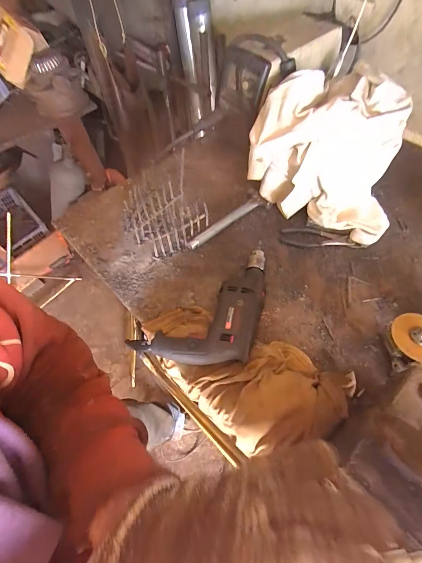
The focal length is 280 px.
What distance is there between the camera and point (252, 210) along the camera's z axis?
0.664 meters

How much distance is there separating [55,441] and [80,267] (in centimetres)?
141.3

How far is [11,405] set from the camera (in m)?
0.241

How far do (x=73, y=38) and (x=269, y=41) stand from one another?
31.70 inches

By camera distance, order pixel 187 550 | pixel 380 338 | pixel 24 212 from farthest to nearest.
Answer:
pixel 24 212
pixel 380 338
pixel 187 550

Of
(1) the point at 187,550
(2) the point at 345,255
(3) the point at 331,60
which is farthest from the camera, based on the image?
(3) the point at 331,60

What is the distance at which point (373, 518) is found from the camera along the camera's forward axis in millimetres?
163

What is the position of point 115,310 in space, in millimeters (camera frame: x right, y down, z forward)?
(-472, 143, 1373)

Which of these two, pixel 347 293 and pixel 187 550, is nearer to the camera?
pixel 187 550

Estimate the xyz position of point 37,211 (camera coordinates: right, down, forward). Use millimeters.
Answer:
(-867, -349, 1386)

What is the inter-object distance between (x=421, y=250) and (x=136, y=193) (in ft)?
2.193

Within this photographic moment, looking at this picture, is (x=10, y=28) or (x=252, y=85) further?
(x=10, y=28)

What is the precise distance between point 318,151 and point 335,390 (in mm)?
447

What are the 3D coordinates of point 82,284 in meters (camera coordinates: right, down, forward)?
(-0.676, 0.018, 1.464)

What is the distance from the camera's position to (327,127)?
0.552m

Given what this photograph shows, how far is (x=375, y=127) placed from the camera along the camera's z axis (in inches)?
22.22

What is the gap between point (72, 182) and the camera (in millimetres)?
1235

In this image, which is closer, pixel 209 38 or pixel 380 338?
pixel 380 338

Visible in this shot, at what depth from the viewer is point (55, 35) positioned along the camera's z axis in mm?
1008

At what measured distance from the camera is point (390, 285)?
0.576m

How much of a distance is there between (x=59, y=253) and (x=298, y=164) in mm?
1217

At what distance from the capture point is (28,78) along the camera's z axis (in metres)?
0.941

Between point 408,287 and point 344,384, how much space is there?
0.270 m
